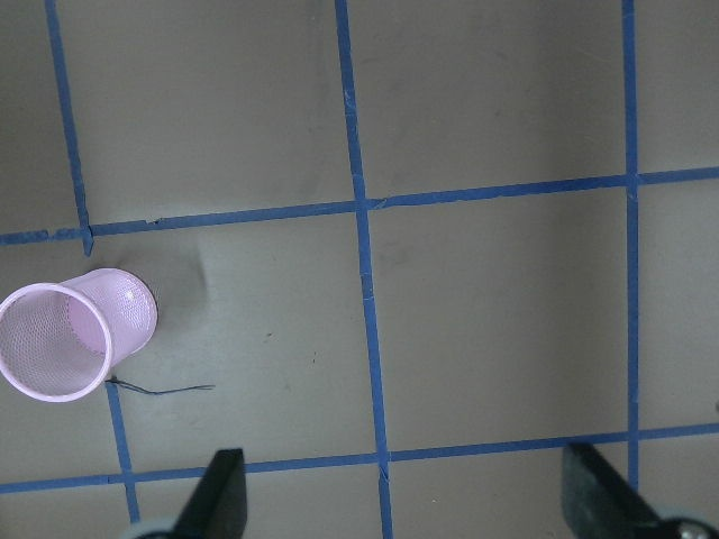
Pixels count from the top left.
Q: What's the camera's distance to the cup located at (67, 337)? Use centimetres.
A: Roughly 45.9 cm
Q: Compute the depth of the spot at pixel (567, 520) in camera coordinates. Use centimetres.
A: Roughly 14.2 cm
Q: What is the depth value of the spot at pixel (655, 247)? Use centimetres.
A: Roughly 46.5 cm
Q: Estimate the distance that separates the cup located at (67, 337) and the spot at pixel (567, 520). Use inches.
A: Roughly 17.6 in
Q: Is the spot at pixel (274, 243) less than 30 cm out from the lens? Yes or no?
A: No
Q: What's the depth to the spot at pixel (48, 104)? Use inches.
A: Roughly 17.7 in
